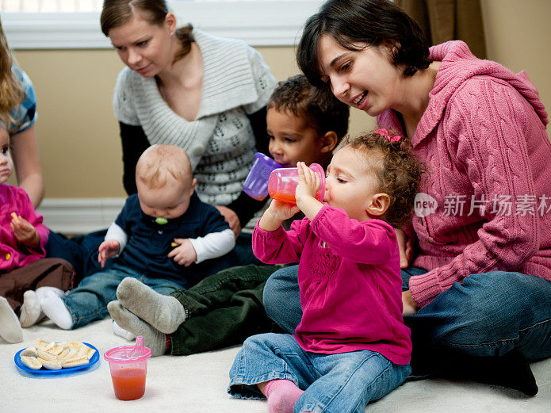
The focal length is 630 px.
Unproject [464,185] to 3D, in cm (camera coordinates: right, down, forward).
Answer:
(42, -5, 139)

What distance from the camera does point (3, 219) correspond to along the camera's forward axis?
6.14ft

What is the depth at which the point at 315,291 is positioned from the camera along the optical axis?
127 centimetres

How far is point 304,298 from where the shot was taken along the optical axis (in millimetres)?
1312

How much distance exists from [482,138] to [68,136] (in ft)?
6.76

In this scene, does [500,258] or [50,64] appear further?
[50,64]

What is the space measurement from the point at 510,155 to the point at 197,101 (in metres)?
1.12

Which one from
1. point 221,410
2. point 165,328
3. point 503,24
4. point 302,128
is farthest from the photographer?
point 503,24

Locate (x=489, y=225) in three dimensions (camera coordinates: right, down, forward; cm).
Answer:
(44, 4, 129)

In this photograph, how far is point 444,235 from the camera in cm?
146

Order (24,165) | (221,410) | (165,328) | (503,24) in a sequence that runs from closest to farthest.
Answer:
(221,410), (165,328), (24,165), (503,24)

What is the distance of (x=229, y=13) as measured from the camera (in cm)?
274

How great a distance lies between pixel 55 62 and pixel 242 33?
84cm

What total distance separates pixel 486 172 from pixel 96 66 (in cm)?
197

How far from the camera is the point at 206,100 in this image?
203 cm

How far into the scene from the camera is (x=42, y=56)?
2757 millimetres

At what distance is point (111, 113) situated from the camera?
278 cm

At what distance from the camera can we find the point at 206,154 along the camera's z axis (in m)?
2.09

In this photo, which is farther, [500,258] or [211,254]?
[211,254]

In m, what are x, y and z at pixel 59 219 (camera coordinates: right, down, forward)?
(-1.00, 0.06, 2.90)

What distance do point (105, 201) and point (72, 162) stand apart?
0.23 meters

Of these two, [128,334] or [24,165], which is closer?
[128,334]

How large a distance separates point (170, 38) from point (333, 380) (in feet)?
4.19
